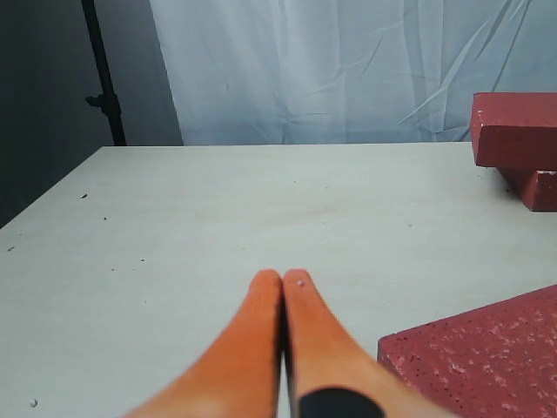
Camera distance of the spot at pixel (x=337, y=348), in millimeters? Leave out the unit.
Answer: 78
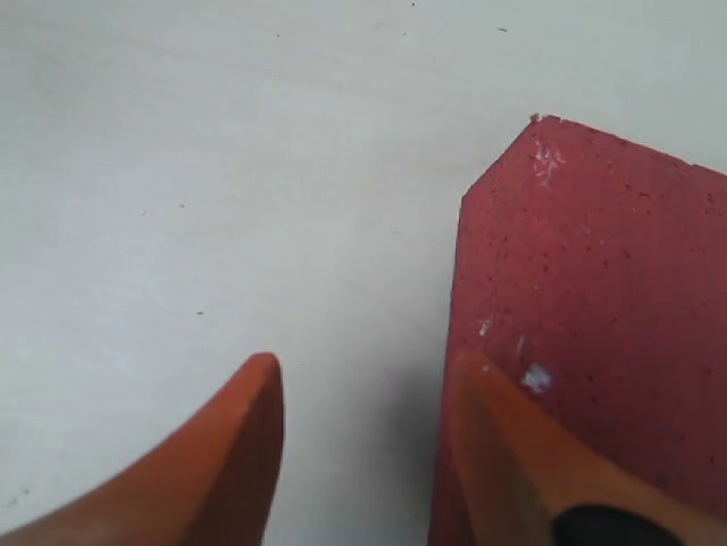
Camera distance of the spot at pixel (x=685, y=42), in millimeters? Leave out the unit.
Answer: 249
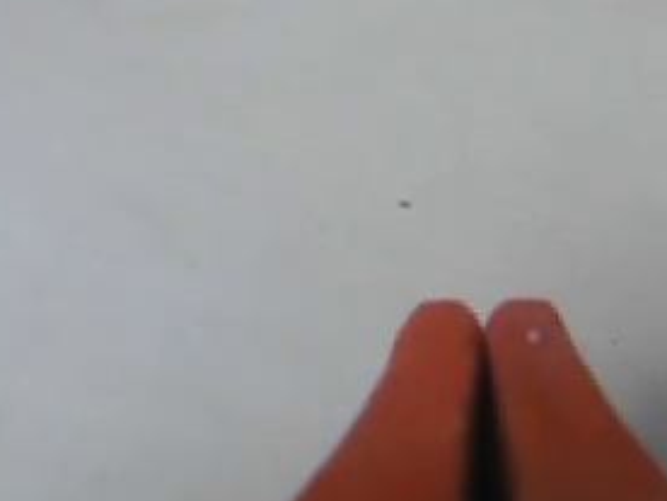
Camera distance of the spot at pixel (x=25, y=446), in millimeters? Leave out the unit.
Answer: 176
